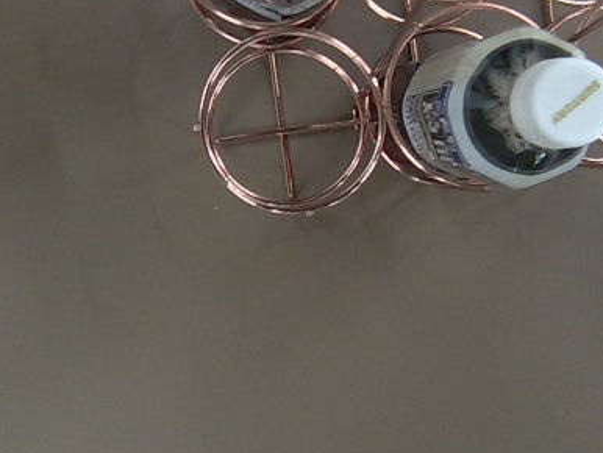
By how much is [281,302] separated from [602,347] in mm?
202

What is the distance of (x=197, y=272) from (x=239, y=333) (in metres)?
0.045

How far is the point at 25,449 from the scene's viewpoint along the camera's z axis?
0.442 meters

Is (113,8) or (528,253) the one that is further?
(528,253)

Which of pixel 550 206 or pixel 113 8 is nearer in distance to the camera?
pixel 113 8

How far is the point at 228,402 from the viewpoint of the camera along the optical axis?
1.470ft

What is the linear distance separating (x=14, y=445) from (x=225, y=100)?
244 millimetres

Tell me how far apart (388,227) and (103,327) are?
18.2 centimetres

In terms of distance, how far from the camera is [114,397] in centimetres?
44.3

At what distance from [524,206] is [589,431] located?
0.147 metres

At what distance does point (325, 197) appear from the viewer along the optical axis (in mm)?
438

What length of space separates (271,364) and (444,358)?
10.7cm

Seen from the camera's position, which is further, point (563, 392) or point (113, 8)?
point (563, 392)

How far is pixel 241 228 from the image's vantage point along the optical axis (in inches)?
17.30

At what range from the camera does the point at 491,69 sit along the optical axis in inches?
10.68

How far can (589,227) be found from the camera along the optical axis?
0.454m

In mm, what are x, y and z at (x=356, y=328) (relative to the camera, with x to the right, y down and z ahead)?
(34, 62, 449)

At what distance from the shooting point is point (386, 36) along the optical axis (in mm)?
437

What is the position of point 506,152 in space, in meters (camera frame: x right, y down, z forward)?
(0.078, -0.028, 0.275)

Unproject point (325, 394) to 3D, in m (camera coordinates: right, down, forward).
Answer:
(0.015, 0.103, 0.452)

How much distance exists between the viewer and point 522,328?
0.456 m
